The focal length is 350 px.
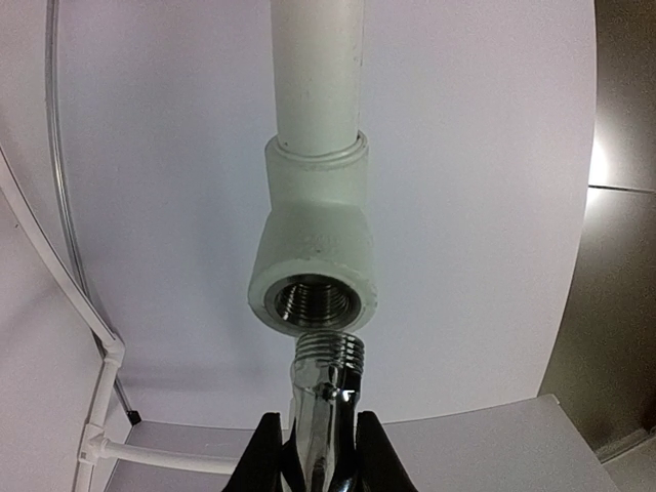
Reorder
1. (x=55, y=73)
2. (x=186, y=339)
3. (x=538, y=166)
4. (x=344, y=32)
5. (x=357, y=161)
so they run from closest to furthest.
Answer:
(x=344, y=32) < (x=357, y=161) < (x=55, y=73) < (x=538, y=166) < (x=186, y=339)

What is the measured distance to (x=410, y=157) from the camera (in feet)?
1.603

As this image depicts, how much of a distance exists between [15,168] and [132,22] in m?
0.263

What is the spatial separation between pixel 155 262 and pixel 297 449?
51.4 cm

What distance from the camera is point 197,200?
49.3cm

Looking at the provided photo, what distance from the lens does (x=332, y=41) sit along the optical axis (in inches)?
3.14

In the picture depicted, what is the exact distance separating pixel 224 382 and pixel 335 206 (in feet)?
1.981

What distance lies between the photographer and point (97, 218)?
1.611 ft

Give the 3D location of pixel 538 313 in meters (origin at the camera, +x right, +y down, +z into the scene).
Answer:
(0.432, 0.132, 0.603)

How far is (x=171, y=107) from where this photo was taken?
17.45 inches

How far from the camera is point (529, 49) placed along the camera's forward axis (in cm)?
43.3

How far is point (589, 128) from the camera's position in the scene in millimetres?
480

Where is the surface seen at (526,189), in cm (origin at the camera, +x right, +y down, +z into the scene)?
(34.0, -9.5, 51.3)

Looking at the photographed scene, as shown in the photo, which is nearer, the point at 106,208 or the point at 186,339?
the point at 106,208

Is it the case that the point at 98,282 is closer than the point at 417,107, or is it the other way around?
the point at 417,107

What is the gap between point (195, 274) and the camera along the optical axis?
534mm

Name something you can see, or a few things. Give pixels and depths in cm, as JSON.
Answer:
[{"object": "metallic panel", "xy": [625, 256], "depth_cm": 63.1}]

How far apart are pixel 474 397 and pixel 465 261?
1.098ft
